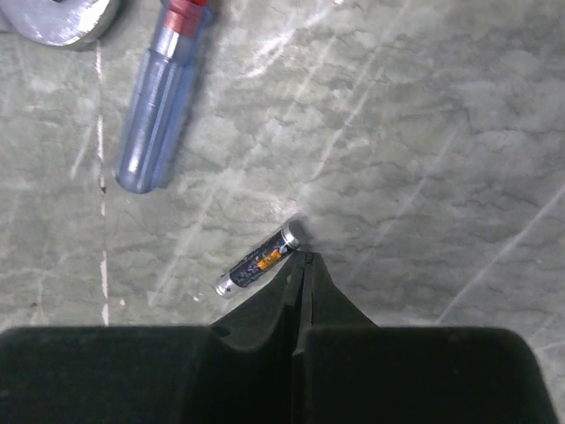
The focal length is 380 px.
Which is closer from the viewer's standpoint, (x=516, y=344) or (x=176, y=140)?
(x=516, y=344)

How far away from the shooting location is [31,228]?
17.9cm

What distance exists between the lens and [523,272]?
5.29 inches

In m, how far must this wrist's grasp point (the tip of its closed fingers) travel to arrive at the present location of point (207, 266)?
0.044

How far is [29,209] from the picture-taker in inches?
6.93

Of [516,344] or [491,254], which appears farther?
[491,254]

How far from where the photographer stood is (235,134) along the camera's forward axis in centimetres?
14.3

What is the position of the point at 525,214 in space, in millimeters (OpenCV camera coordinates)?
(86, 1, 127)

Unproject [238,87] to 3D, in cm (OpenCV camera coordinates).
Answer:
(-1.5, -4.4, 13.7)

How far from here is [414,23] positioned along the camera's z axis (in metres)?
0.117

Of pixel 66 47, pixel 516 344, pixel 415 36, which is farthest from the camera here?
pixel 66 47

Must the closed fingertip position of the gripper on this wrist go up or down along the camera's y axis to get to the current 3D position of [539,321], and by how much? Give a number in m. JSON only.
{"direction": "down", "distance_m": 0.025}

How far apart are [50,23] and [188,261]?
0.320 feet

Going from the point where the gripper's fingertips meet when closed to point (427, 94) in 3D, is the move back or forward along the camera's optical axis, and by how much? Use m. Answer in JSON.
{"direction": "back", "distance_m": 0.026}

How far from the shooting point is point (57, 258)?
7.15 inches

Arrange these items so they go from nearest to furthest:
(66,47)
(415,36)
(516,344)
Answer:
(516,344) → (415,36) → (66,47)

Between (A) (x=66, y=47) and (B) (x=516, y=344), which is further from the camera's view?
(A) (x=66, y=47)

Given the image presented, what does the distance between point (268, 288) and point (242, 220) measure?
0.180 ft

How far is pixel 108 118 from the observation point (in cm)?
15.3

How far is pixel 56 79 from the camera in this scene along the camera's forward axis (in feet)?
0.500

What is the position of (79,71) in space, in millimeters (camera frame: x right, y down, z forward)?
(-75, -52, 149)

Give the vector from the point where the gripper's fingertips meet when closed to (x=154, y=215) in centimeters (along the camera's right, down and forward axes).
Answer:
(-6.1, -1.7, 1.3)

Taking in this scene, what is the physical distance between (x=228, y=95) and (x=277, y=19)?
0.031 metres

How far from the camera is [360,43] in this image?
0.403ft

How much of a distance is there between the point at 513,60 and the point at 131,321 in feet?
0.613

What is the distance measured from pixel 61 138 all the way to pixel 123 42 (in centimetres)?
4.8

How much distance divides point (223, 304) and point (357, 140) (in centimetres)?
9.1
